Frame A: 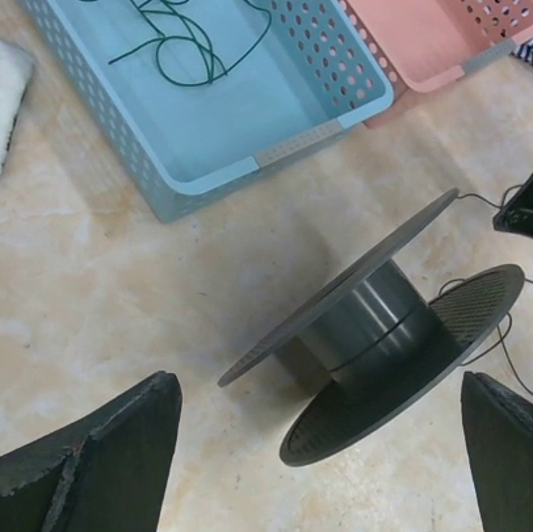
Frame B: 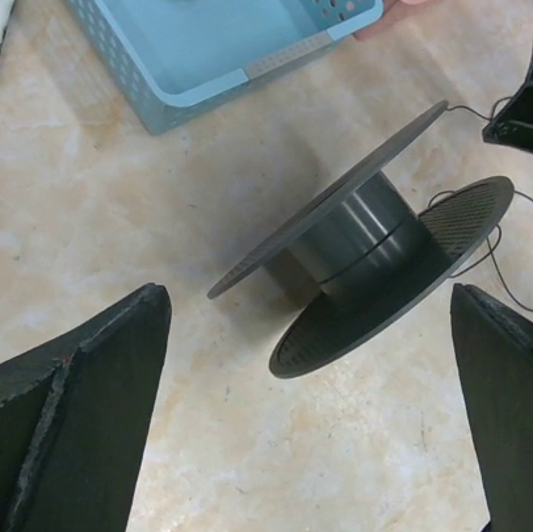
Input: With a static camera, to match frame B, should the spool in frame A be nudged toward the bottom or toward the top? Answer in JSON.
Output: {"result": "toward the top"}
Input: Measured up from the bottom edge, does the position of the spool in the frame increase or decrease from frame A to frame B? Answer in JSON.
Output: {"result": "increase"}
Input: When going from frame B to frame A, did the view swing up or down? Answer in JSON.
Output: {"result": "up"}
